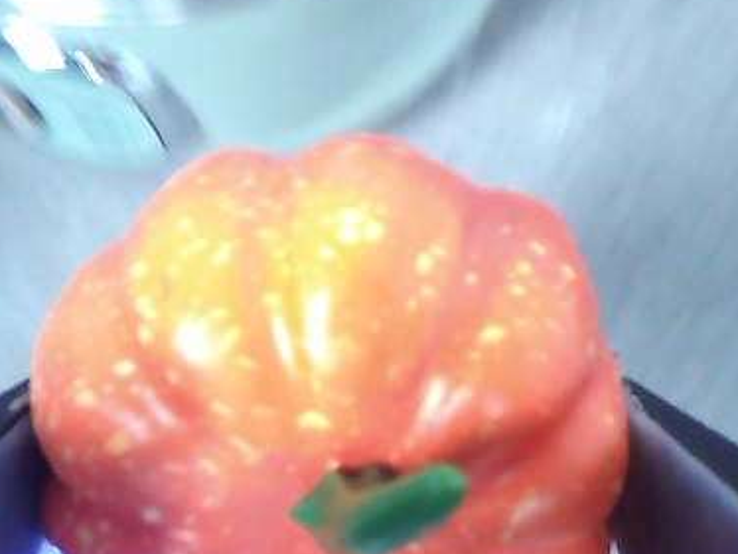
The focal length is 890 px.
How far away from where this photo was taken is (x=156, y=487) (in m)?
0.095

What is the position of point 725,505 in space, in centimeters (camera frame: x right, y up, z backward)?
(3.9, -2.5, -10.2)

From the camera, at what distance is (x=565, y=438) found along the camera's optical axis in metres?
0.100

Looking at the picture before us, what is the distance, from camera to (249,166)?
104 millimetres

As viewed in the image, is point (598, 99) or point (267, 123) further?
point (598, 99)

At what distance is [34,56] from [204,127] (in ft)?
0.198

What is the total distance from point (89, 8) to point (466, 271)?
0.163 metres

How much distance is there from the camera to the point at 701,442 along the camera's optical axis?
0.383ft

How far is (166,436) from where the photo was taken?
9.3 centimetres

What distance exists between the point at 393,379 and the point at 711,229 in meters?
0.291

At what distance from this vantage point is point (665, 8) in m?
0.365

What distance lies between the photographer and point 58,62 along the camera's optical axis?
0.238 meters

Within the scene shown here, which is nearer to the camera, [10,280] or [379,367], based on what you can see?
[379,367]

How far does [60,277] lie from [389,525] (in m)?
0.287

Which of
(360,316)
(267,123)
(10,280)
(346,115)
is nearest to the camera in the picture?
(360,316)

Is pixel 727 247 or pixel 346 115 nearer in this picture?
pixel 346 115

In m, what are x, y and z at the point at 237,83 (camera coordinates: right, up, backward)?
(-0.039, 0.057, -0.260)

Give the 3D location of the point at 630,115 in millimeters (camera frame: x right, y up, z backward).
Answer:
(104, 65, -357)

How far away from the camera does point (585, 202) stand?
35.0 cm

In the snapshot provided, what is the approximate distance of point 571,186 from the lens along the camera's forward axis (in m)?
0.351

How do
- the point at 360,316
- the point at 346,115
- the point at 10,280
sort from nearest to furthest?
the point at 360,316 < the point at 346,115 < the point at 10,280

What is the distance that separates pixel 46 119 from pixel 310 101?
84 millimetres
